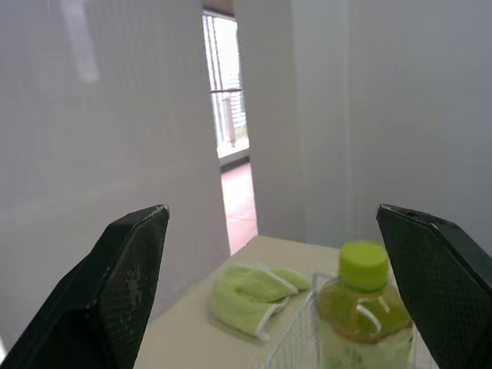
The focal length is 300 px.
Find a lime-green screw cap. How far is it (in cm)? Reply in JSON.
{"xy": [363, 257], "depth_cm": 17.6}
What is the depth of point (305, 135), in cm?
89.8
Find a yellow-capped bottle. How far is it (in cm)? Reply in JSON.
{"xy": [366, 326], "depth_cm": 18.0}
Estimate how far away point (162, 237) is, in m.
0.097
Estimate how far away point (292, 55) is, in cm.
81.5
